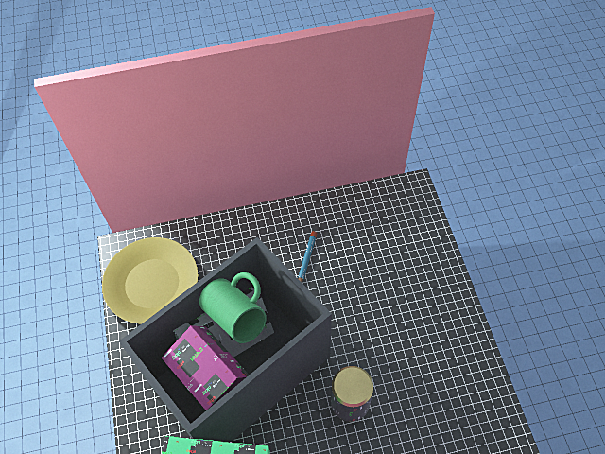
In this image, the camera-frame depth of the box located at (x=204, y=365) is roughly 1.1 metres.
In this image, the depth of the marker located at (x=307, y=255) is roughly 1.4 metres.
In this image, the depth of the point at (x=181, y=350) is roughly 1.1 metres.
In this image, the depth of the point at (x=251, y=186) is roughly 1.7 metres.
